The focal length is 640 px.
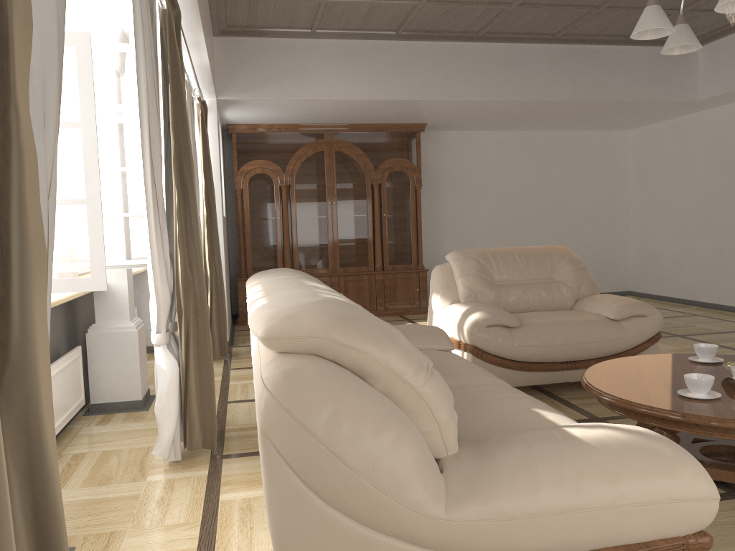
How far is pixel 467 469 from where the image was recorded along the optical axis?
1.40m

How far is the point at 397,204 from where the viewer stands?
768 cm

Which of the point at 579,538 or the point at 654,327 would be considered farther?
the point at 654,327

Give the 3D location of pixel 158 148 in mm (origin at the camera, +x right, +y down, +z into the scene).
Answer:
(-875, -530, 2662)

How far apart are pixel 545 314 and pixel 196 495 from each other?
2.43 meters

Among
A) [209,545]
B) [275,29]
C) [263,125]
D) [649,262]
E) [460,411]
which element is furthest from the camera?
[649,262]

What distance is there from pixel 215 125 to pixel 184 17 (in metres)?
2.24

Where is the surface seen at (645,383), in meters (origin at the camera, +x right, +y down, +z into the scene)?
(1.15, 0.45, 2.63)

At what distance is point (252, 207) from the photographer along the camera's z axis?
290 inches

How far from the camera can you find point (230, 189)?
7835 mm

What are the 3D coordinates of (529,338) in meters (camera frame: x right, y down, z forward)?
(0.97, 0.38, 3.81)

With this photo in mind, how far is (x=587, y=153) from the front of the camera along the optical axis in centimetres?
872

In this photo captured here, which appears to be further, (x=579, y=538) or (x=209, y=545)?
(x=209, y=545)

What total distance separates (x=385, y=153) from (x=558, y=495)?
655 cm

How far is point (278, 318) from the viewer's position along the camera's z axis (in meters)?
1.44

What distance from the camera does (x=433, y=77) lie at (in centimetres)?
619

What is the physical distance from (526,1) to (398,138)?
2.62 m

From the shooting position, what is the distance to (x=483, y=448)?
4.85 feet

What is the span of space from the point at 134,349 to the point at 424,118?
4.57 metres

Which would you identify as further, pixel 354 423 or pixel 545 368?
pixel 545 368

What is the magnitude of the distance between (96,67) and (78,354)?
67.1 inches

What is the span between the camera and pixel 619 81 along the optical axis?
6.57m

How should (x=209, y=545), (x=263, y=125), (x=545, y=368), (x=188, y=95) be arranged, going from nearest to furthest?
(x=209, y=545) < (x=545, y=368) < (x=188, y=95) < (x=263, y=125)
